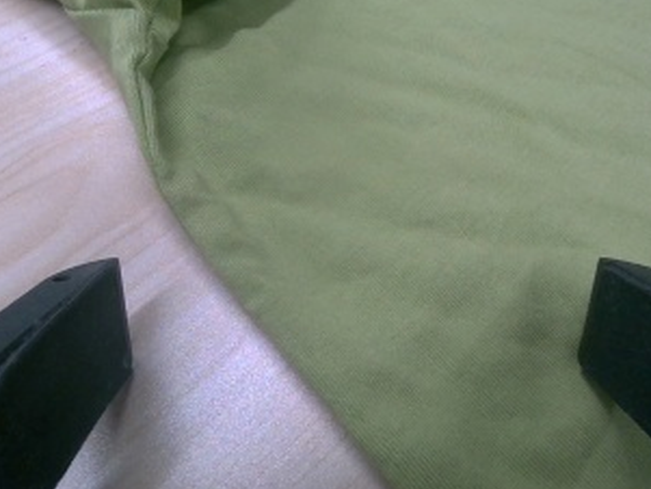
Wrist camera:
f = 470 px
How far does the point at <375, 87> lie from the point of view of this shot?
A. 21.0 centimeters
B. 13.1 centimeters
B
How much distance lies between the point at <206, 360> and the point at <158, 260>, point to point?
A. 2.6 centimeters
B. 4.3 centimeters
A
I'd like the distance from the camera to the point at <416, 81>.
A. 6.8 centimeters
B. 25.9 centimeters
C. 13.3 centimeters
C
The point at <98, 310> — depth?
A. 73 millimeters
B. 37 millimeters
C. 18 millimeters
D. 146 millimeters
A
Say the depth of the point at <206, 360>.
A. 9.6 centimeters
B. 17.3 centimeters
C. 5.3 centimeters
A
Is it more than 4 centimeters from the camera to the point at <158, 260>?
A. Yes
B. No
A
